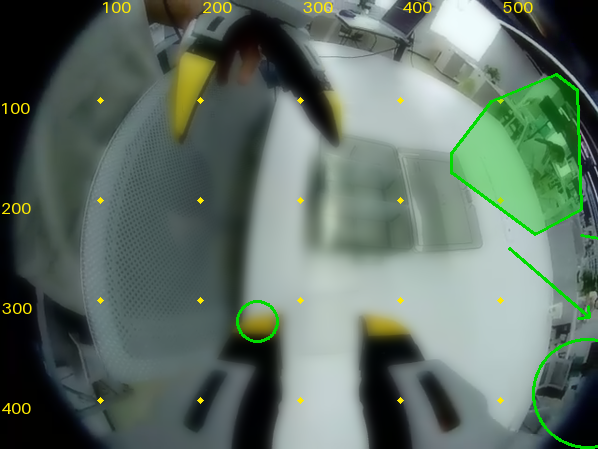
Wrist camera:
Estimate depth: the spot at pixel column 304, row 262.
23.8 centimeters
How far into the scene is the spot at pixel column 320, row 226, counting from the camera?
20.6 centimeters
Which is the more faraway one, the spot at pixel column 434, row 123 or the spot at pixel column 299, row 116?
the spot at pixel column 434, row 123
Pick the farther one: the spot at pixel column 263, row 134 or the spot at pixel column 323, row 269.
the spot at pixel column 263, row 134
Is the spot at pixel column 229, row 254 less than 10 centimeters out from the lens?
no
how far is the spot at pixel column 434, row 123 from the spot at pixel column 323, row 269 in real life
48.3 centimeters
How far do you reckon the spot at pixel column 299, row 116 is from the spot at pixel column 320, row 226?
23.7 centimeters
